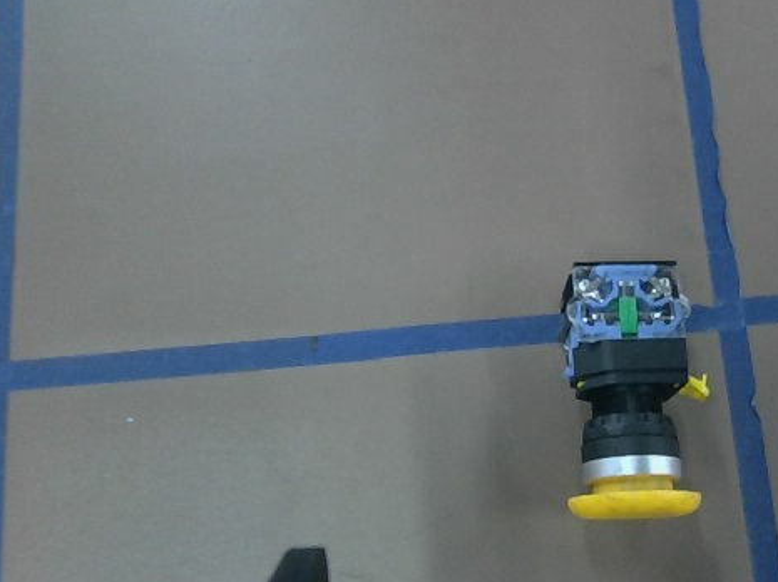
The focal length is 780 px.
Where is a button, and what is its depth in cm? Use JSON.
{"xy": [626, 400], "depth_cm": 22.9}
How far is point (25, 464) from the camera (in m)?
0.24
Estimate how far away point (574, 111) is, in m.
0.27
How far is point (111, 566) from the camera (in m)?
0.24
